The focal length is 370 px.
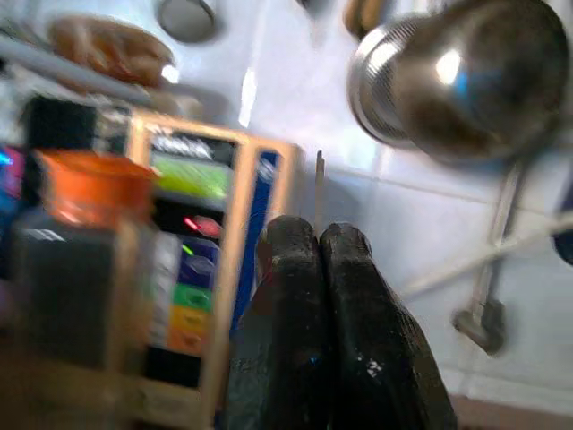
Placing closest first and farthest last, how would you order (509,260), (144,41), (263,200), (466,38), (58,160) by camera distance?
1. (58,160)
2. (263,200)
3. (466,38)
4. (144,41)
5. (509,260)

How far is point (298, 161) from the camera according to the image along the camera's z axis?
0.311 metres

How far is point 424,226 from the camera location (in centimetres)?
48.4

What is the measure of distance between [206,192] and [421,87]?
0.260m

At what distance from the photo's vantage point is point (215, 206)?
0.298 m

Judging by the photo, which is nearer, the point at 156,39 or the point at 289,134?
the point at 156,39

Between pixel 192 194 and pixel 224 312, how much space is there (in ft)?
0.339

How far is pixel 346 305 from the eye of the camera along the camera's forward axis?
0.065m

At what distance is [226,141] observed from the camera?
0.972 ft

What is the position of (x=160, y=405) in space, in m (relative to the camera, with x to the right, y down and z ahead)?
(-0.115, 0.169, 0.317)

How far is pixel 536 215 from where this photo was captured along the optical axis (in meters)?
0.482

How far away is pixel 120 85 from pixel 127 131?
42 mm

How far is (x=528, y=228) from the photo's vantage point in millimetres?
483

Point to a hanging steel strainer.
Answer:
[381, 85]

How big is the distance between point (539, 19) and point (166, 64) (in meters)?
0.416

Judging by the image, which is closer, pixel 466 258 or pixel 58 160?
pixel 58 160

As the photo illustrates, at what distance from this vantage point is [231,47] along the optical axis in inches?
19.11

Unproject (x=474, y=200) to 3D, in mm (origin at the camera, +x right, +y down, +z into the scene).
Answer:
(250, -20, 484)
